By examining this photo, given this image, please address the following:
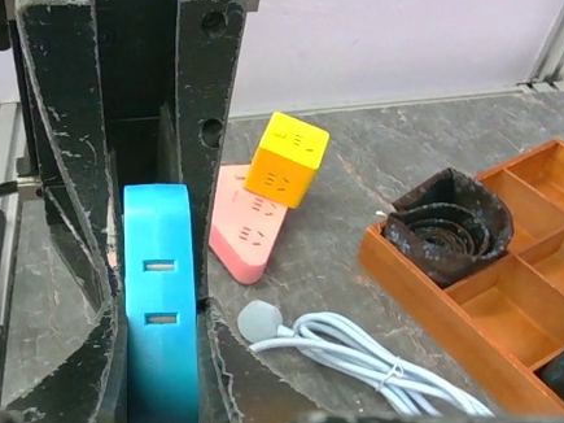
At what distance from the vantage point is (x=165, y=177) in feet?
0.646

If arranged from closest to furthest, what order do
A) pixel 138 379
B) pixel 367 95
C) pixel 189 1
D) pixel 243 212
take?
pixel 138 379 < pixel 189 1 < pixel 243 212 < pixel 367 95

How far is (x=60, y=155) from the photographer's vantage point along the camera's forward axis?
16.3 cm

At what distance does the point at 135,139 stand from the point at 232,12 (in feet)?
0.185

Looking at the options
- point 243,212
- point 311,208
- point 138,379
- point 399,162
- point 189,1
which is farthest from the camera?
point 399,162

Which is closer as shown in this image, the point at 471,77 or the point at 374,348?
the point at 374,348

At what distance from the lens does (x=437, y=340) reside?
0.511 meters

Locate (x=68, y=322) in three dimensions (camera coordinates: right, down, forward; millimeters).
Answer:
(-194, 101, 481)

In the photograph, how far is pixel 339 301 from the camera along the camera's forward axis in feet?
1.744

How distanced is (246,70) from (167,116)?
0.602m

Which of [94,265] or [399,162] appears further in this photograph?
[399,162]

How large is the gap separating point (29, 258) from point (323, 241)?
11.73 inches

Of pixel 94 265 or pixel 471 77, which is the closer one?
pixel 94 265

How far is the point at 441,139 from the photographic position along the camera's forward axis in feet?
2.366

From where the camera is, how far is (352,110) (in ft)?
2.466

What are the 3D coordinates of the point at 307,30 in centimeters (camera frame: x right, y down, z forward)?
(2.9, -23.1, 75.1)

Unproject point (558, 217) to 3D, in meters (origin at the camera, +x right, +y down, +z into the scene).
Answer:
(0.253, 0.007, 0.582)

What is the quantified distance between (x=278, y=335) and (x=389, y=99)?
436 mm

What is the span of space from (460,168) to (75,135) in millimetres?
585

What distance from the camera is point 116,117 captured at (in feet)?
0.611

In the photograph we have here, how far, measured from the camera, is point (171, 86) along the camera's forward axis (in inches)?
7.01

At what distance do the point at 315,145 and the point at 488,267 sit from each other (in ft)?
0.602

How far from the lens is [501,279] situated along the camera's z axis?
0.547m
